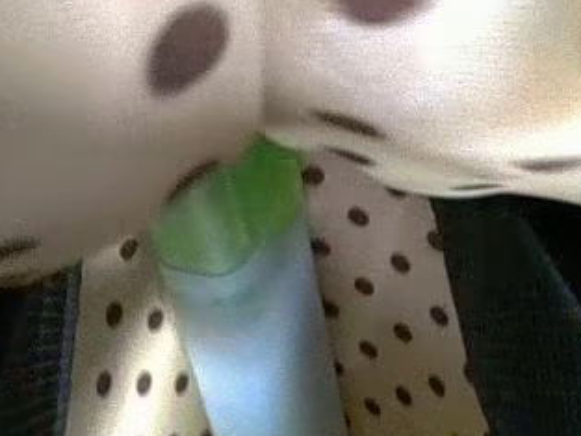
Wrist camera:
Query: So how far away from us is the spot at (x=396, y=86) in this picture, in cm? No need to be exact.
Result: About 6 cm.
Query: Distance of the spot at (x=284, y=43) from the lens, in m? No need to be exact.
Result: About 0.05 m.
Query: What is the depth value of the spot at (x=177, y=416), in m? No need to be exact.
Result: About 0.14 m.
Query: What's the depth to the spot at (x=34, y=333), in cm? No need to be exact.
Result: About 7 cm.
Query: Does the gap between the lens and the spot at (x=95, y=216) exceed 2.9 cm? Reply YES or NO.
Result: YES.
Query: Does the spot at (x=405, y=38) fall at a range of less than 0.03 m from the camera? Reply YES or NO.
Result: NO.
